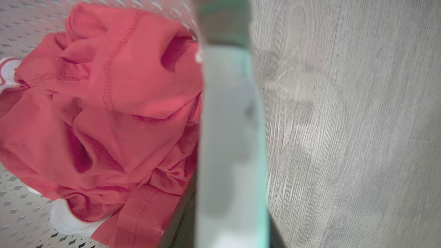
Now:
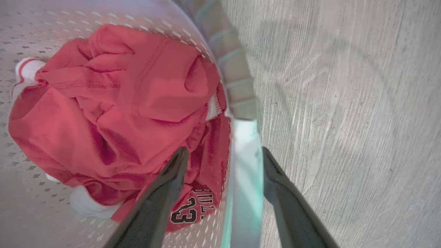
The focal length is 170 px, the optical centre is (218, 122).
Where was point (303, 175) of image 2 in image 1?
[282, 136]
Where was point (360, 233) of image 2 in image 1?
[324, 181]
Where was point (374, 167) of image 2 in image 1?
[327, 130]
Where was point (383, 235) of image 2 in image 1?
[341, 182]
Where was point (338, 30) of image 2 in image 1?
[298, 45]
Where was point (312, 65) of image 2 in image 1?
[284, 65]
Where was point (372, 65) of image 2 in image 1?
[319, 65]
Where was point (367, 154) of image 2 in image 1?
[321, 121]
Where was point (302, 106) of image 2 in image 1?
[279, 90]
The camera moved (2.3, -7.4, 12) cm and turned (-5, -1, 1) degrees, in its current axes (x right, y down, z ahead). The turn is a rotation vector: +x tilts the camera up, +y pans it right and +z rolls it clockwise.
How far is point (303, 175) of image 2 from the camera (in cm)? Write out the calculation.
Same point in image 1: (282, 136)
Lens distortion: small
With the camera's turn undone = (282, 136) rotated by (5, 1, -1) degrees = (285, 120)
Parallax in y = 120 - 175 = -55 px
Pixels from centre = 120 - 122 = -2 px
Depth = (focal length × move down - pixels from centre × move ahead) / parallax = (170 × (-7.4) - (-2) × 12) / (-55) = (-1258 - (-24)) / (-55) = -1234 / (-55) = 22.4 cm
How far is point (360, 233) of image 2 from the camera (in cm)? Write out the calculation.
Same point in image 1: (324, 181)
Lens distortion: too large to triangulate
Estimated depth ≈ 23.4 cm
